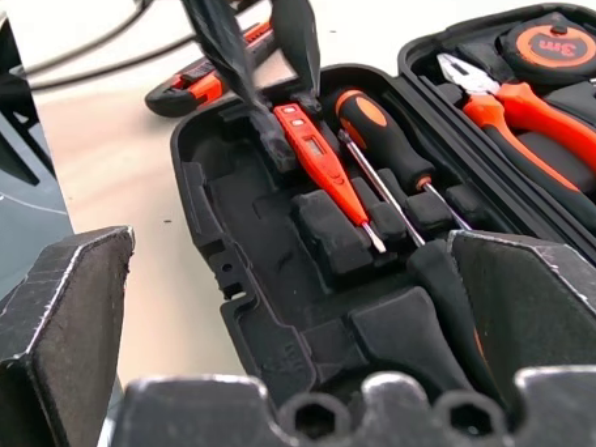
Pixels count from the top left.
> Looking from the camera, how much further away is the spot at (416, 21) than the slim red-orange screwdriver at pixel (326, 167)? A rough figure will do.
about 14 centimetres
> From where this photo was taken, how far away is the tape measure at pixel (552, 49)? A rough figure will do.
about 32 centimetres
> Could you tell me how far apart the tape measure at pixel (552, 49) and the slim red-orange screwdriver at pixel (326, 167) really are? A rough figure will do.
about 16 centimetres
> Give me the range from the camera to the spot at (480, 215). A rough figure will do.
about 25 centimetres
> Give the depth of the spot at (493, 90) relative to the camera. A rough figure will do.
about 31 centimetres
